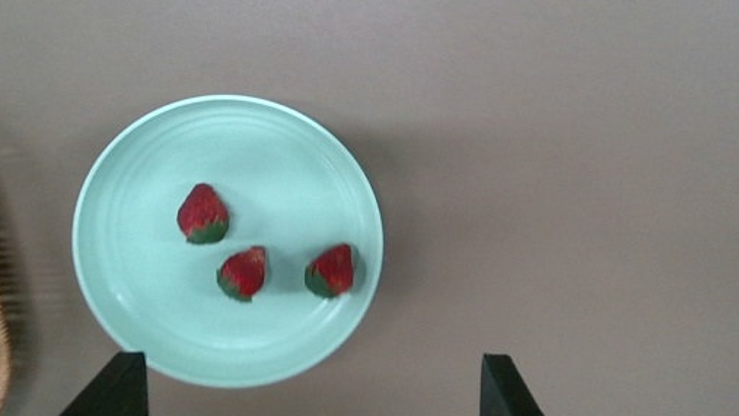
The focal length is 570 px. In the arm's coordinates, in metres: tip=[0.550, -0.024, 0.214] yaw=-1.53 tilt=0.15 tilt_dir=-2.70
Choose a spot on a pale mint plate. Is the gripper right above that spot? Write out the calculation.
Pale mint plate: pixel (296, 193)
Spot straight below the gripper: (316, 172)
Gap right in the picture ~ -0.014 m
Gap up in the picture ~ -0.014 m
Picture right, in the arm's axes = (cos(yaw), sin(yaw)) = (cos(-1.53), sin(-1.53)) = (0.041, -0.999)
Picture up, in the arm's axes = (-sin(yaw), cos(yaw)) = (0.999, 0.041)
Move = gap right * picture right + gap up * picture up = -0.014 * (0.041, -0.999) + (-0.014) * (0.999, 0.041) = (-0.015, 0.013) m
Goal = tip + move = (0.550, -0.024) + (-0.015, 0.013) = (0.535, -0.011) m
Distance to move = sqrt((-0.015)**2 + 0.013**2) = 0.01985 m
Lined up (within 0.02 m)? 0.01985 < 0.02, so yes
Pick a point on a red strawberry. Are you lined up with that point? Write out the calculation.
Red strawberry: pixel (203, 212)
Spot straight below the gripper: (316, 172)
Gap right in the picture ~ -0.071 m
Gap up in the picture ~ -0.017 m
Picture right, in the arm's axes = (cos(yaw), sin(yaw)) = (cos(-1.53), sin(-1.53)) = (0.041, -0.999)
Picture up, in the arm's axes = (-sin(yaw), cos(yaw)) = (0.999, 0.041)
Move = gap right * picture right + gap up * picture up = -0.071 * (0.041, -0.999) + (-0.017) * (0.999, 0.041) = (-0.020, 0.070) m
Goal = tip + move = (0.550, -0.024) + (-0.020, 0.070) = (0.530, 0.046) m
Distance to move = sqrt((-0.020)**2 + 0.070**2) = 0.073 m
Lined up (within 0.02 m)? 0.073 >= 0.02, so no
